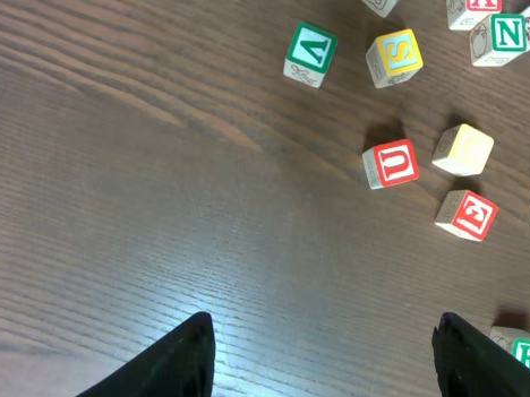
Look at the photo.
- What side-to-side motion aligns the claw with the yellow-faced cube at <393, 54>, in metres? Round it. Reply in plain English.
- For the yellow-faced cube at <393, 54>: 0.05 meters right.
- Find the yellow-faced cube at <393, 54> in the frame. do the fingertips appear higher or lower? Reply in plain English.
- In the frame, the fingertips appear lower than the yellow-faced cube at <393, 54>.
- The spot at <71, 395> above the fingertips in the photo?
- No.
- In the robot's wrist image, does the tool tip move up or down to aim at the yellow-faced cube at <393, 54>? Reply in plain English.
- Head up to aim at the yellow-faced cube at <393, 54>.
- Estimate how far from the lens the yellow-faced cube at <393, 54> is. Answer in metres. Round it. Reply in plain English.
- It's 0.27 meters away.
